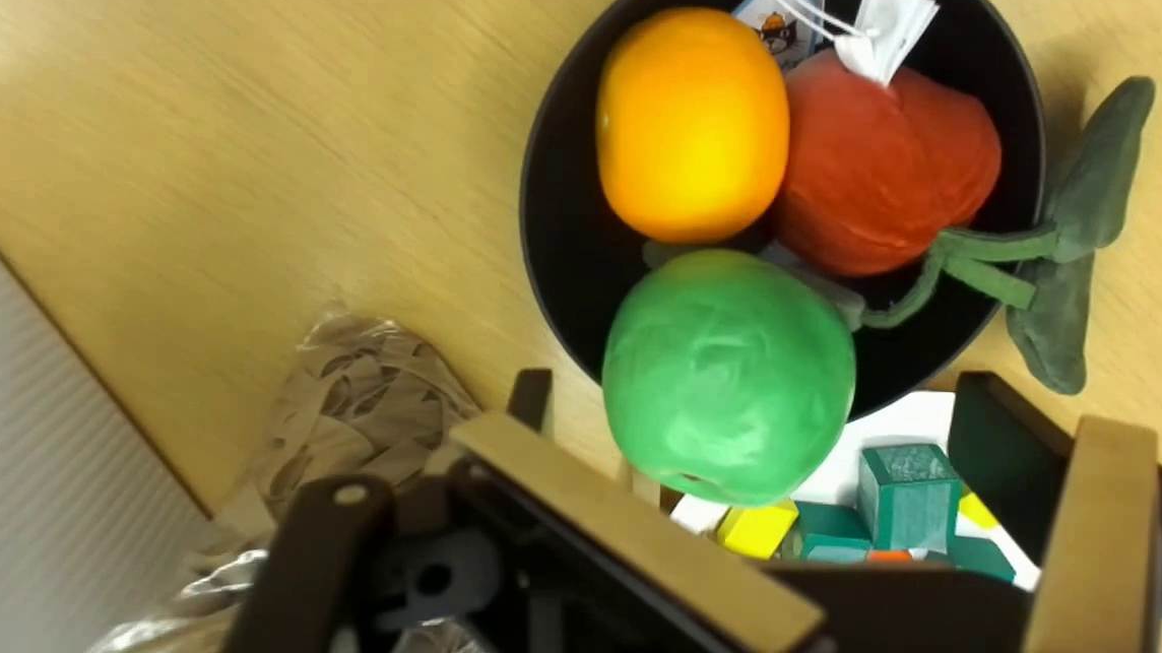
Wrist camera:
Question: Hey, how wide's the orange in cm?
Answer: 6.0 cm

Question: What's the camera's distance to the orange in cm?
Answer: 21.8 cm

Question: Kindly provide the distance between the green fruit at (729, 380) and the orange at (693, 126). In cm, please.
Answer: 7.5 cm

